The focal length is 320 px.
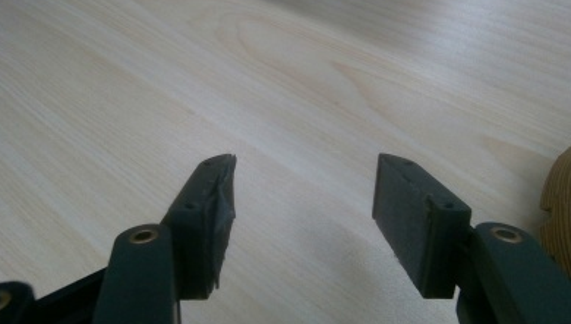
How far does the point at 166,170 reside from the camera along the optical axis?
15.7 centimetres

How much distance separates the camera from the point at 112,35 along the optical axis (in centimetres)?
20.3

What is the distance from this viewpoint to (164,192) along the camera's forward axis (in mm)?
152

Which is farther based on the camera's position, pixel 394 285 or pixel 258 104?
pixel 258 104

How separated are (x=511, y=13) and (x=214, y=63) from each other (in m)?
0.179

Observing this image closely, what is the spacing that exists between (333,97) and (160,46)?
114 millimetres

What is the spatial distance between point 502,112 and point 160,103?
0.594 ft

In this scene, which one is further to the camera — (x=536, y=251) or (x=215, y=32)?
(x=215, y=32)

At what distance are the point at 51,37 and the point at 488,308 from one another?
26.8cm

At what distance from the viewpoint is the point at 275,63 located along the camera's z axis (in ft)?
0.608

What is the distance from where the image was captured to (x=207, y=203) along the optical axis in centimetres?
7.3

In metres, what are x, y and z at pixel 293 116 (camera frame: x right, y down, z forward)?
(0.004, -0.024, 0.168)

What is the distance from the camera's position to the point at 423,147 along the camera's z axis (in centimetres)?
15.6

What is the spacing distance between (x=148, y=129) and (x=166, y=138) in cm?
1.2

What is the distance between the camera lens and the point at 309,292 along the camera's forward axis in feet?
0.425

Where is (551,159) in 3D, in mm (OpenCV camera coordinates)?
(124, -1, 151)

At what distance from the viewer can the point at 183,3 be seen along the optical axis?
214 mm

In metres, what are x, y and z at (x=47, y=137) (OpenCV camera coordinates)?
(-0.131, -0.014, 0.170)

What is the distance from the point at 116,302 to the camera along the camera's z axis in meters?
0.049

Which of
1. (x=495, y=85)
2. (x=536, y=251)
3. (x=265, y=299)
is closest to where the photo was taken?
(x=536, y=251)

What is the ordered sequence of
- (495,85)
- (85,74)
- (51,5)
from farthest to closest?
(51,5)
(85,74)
(495,85)

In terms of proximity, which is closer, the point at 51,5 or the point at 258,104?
the point at 258,104

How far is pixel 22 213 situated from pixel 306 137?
144 millimetres
